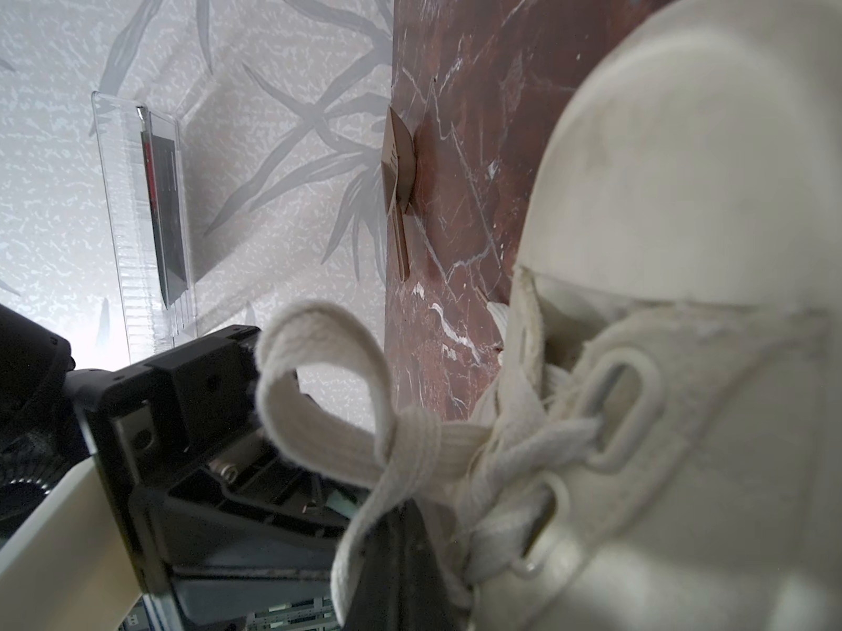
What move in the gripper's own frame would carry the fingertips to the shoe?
44 mm right; 42 mm up; 23 mm back
